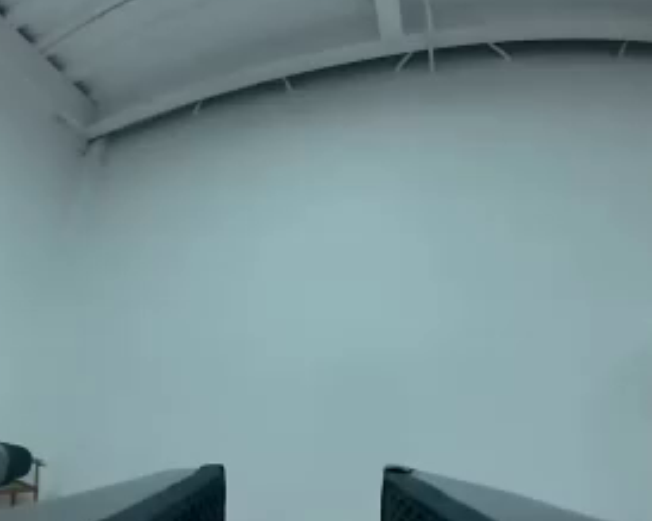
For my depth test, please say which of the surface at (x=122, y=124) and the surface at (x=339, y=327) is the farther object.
surface at (x=122, y=124)

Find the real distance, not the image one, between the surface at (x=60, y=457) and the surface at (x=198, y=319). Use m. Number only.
1.02

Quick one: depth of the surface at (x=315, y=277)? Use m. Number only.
1.43

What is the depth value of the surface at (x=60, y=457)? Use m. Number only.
1.32

